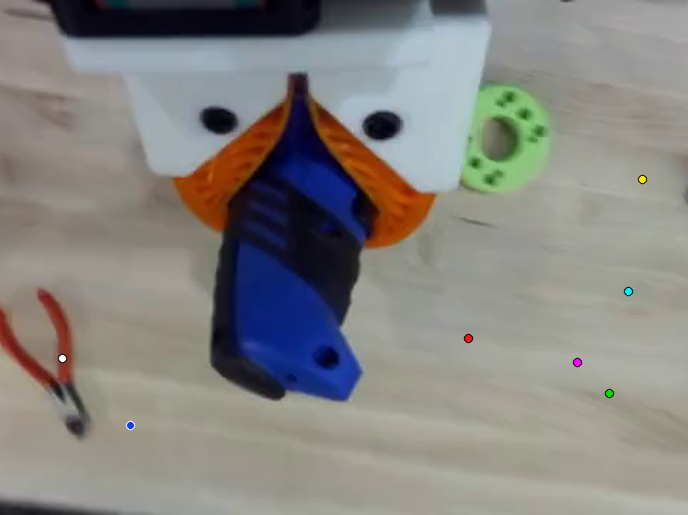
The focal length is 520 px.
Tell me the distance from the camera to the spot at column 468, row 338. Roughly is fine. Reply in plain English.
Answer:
It's about 49 cm away.
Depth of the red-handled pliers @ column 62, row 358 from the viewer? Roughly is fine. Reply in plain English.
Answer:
About 45 cm from the camera.
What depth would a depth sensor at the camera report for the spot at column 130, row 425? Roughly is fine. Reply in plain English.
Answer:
It's 47 cm away.
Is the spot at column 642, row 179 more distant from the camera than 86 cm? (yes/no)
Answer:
No.
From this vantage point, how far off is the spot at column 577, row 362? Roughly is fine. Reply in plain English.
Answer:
I'd estimate 50 cm.
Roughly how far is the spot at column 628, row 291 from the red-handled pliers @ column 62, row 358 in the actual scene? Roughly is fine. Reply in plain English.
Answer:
My estimate is 52 cm.
